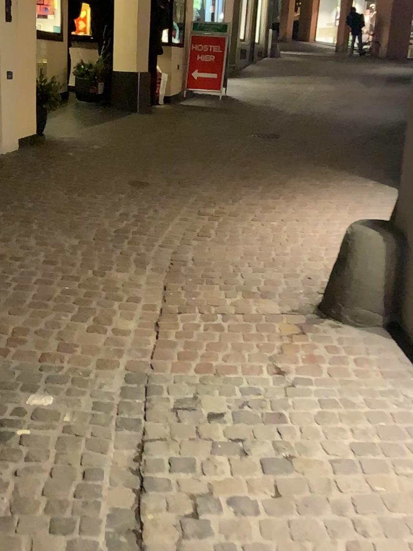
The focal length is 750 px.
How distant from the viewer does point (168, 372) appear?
3058 mm

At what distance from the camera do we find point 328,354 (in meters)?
3.26

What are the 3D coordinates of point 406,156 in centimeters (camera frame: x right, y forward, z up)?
(91, 348, 54)

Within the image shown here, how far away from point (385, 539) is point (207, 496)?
52cm

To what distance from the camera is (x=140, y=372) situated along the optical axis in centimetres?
304

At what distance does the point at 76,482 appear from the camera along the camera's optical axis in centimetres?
230

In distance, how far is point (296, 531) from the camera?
2.14 m

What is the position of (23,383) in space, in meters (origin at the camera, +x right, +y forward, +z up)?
(-0.70, 2.86, -0.41)

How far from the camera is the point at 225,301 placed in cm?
381

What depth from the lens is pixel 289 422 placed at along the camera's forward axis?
8.94ft

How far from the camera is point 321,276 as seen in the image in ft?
13.9

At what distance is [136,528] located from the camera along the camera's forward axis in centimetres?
212

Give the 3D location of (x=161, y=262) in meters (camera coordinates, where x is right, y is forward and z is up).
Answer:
(-0.26, 4.34, 0.07)
